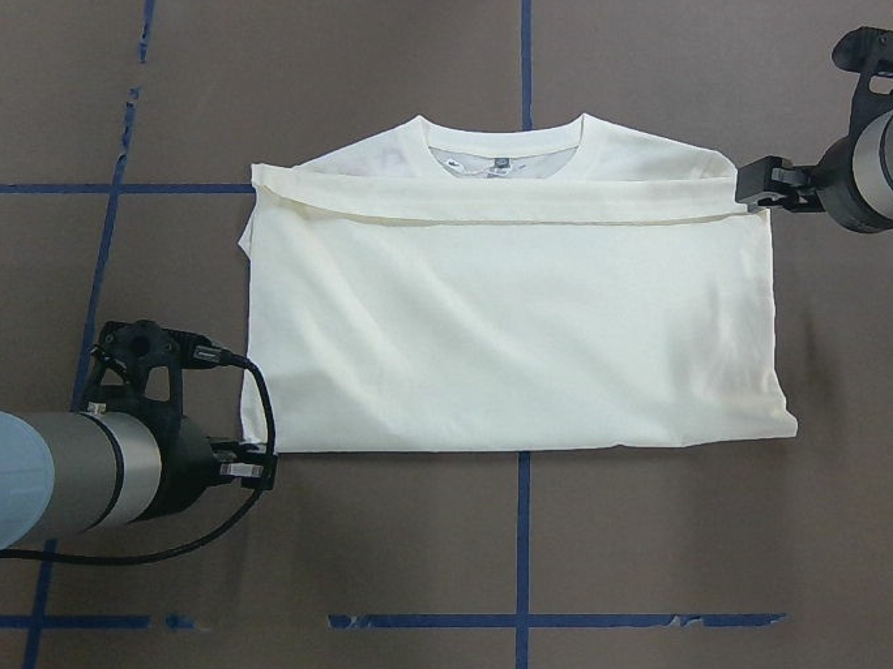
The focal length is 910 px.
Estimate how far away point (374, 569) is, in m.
0.77
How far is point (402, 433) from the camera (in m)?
0.79
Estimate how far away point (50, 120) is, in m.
0.93
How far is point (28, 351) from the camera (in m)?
0.83
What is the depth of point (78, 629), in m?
0.75
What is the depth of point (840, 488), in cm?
79.7
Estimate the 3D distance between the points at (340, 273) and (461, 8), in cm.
33.0
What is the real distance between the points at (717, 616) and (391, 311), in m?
0.39
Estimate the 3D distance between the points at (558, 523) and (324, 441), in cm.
21.5
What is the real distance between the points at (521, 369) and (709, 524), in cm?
21.1
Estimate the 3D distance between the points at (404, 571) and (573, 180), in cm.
39.5
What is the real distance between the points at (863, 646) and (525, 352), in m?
0.37
